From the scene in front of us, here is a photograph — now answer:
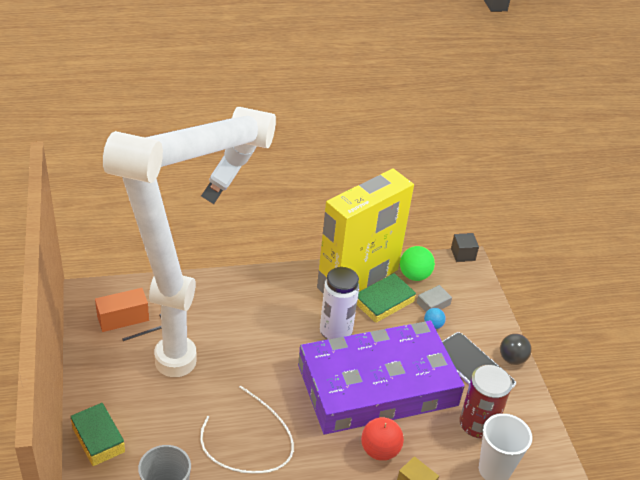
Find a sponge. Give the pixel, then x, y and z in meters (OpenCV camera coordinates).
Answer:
(385, 297), at (0.124, 0.109, 1.771)

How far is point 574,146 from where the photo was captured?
11.527 ft

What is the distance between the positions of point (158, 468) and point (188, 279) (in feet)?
0.981

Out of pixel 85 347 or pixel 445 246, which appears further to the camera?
pixel 445 246

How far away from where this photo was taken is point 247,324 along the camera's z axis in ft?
5.672

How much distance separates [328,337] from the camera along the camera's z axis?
5.589ft

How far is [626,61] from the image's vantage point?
399.1 centimetres

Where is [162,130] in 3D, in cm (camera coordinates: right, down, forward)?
(-57.0, -39.6, 339.3)

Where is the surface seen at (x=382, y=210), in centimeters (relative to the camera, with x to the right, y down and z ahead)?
(11.3, -5.3, 169.3)

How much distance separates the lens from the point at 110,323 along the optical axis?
5.518 feet

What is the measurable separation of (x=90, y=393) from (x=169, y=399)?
134 mm

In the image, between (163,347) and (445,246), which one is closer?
(163,347)

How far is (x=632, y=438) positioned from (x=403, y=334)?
1188 millimetres

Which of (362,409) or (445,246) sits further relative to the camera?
(445,246)

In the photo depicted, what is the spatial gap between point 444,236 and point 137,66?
143.8 cm

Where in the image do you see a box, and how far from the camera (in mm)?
(379,376), 1590 mm

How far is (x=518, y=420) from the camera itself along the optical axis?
149.2cm

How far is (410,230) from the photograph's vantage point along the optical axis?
10.166 feet

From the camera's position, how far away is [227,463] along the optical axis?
1.509 meters
